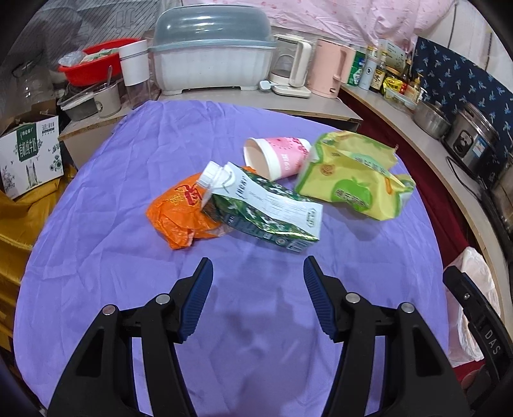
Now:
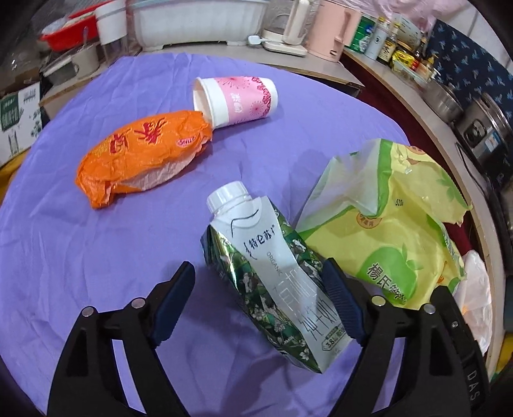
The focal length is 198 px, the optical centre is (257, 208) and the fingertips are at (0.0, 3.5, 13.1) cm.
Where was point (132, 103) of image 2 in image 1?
[183, 151]
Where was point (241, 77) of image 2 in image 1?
[284, 138]
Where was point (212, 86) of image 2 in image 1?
[266, 147]
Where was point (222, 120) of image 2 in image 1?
[276, 176]
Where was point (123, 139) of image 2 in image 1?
[196, 192]
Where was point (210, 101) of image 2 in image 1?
[268, 161]
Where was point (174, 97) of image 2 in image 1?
[221, 148]
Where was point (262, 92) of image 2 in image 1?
[302, 152]
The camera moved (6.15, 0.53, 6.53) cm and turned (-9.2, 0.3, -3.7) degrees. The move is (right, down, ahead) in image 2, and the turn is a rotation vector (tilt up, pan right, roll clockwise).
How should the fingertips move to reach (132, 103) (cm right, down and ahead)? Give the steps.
Same point in image 1: (183, 151)
Lens distortion: too large to triangulate
Depth ~ 20.9 cm
Right of the camera ~ -17.5 cm
Down from the camera ~ -14.8 cm
From the fingertips = (right, down, depth) - fingertips = (-17.5, -14.8, 20.9) - (0.0, 3.5, 13.1) = (-17.5, -18.3, 7.8) cm
Between the fingers? no
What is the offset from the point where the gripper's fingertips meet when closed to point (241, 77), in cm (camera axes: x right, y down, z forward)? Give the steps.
Same point in image 1: (284, 138)
Lens distortion: too large to triangulate
Depth ~ 19.1 cm
Right of the camera ~ -1.8 cm
Down from the camera ~ -15.0 cm
From the fingertips = (right, down, depth) - fingertips = (-1.8, -15.0, 19.1) - (0.0, 3.5, 13.1) = (-1.8, -18.5, 6.0) cm
Between the fingers? no
